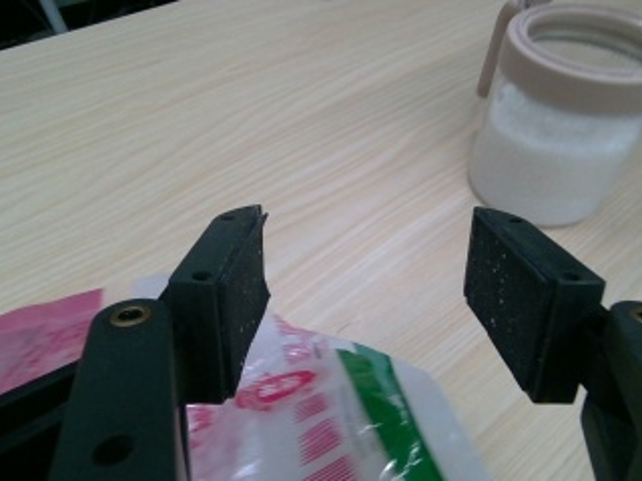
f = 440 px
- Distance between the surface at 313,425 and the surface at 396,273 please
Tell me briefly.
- Approximately 105 millimetres.
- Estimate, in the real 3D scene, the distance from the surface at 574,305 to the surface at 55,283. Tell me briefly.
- Approximately 244 millimetres.
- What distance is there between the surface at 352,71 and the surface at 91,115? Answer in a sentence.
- That's roughly 207 millimetres.
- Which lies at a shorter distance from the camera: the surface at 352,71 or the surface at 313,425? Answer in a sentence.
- The surface at 313,425 sits closer.
